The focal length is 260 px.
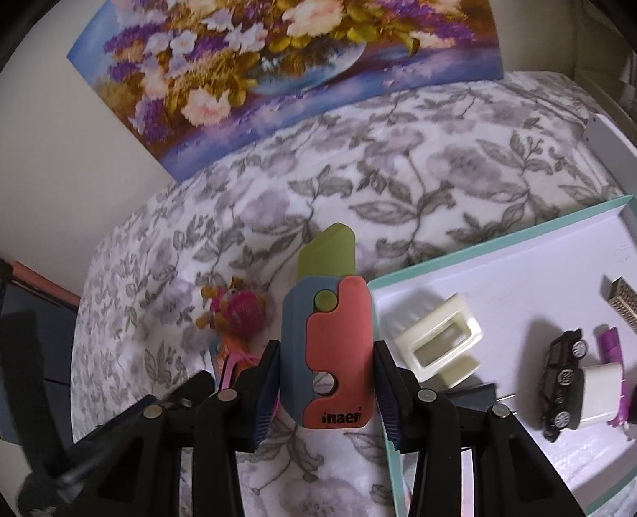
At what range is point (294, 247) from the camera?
0.24 meters

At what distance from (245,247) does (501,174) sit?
27.4cm

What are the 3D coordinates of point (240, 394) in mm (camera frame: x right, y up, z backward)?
(-26, -45, -74)

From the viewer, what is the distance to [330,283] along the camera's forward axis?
113 mm

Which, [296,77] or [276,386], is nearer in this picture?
[276,386]

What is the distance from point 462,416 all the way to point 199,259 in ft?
0.98

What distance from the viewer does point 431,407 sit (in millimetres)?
64

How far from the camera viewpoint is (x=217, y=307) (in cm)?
22.1

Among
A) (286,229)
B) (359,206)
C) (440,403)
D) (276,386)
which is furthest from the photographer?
(286,229)

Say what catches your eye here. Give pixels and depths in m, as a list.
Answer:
- flowered bed (402,160): 0.236 m
- teal-rimmed tray (506,239): 0.140 m

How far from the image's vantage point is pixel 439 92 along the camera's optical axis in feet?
0.87

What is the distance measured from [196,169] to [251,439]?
0.46 metres

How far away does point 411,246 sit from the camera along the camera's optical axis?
0.20 meters

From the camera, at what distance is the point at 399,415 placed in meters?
0.07

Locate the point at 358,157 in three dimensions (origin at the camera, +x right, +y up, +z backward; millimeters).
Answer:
(43, 111, -262)

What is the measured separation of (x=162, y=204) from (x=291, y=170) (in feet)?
1.00

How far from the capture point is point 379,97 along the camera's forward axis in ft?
0.99

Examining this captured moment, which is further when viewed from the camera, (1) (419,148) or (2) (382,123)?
(2) (382,123)
